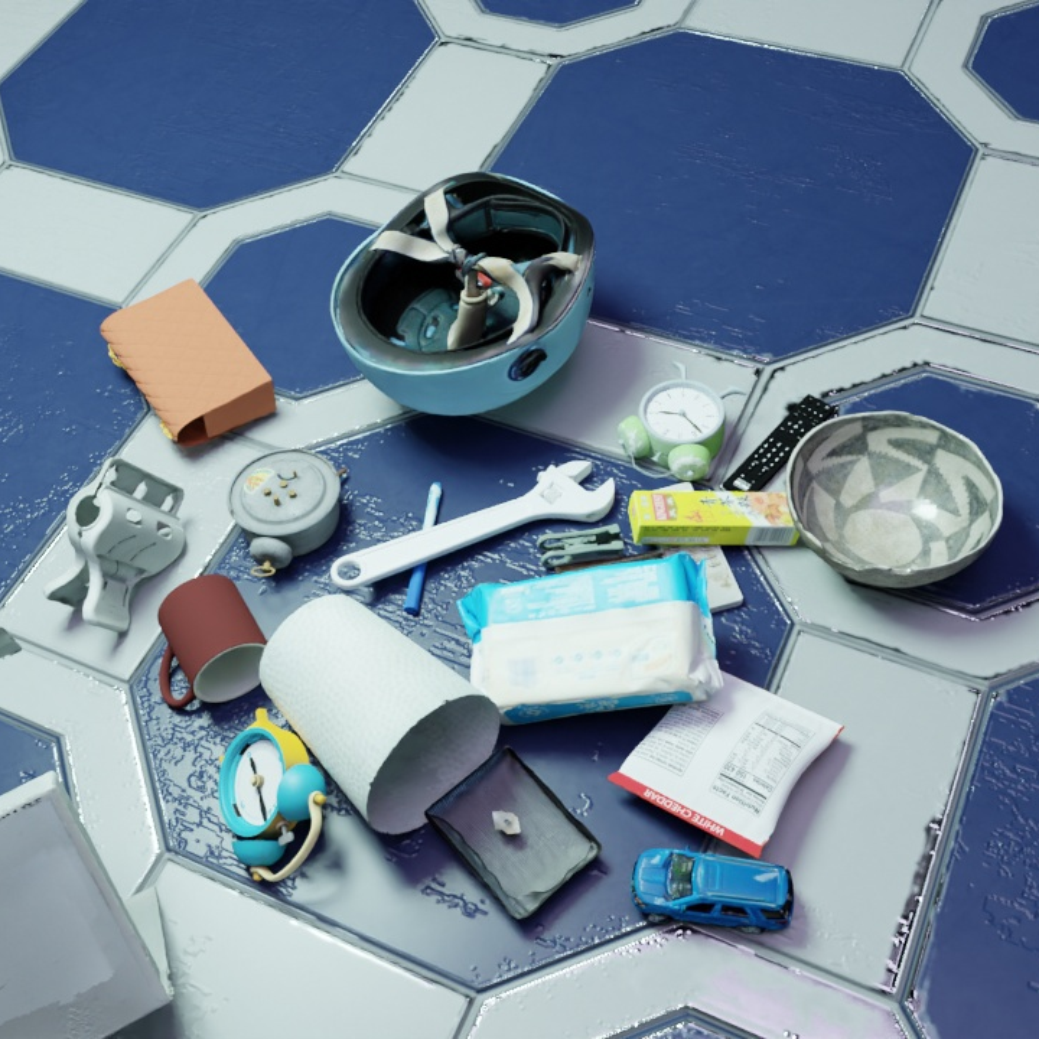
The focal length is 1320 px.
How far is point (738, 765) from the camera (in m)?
1.02
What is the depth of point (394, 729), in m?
0.98
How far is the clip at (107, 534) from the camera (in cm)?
117.0
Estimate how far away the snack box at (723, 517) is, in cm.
116.8
